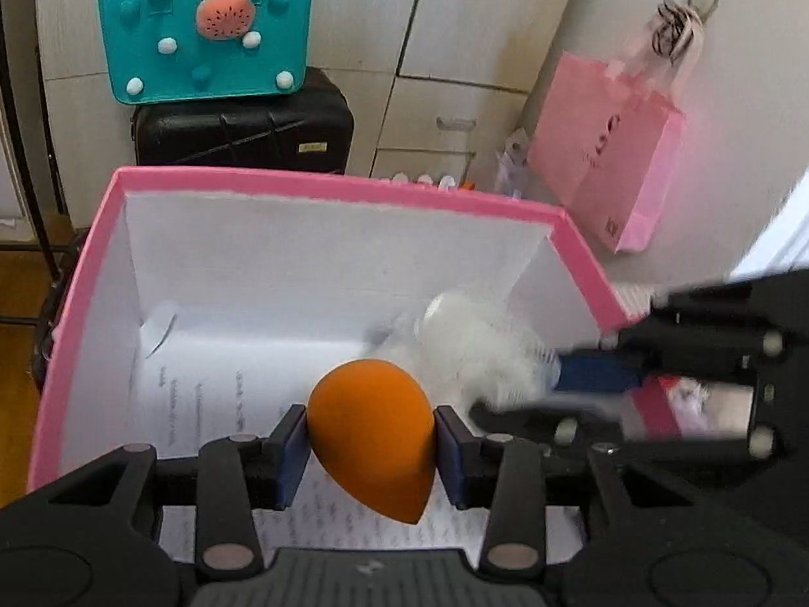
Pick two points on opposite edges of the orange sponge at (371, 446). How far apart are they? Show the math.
True size ≈ 4.4 cm
Edge pixels: (371, 359), (371, 508)
Apparent size = 508 − 359 = 149 px
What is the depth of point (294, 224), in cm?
20.3
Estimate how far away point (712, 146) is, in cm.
58.2
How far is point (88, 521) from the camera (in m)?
0.061
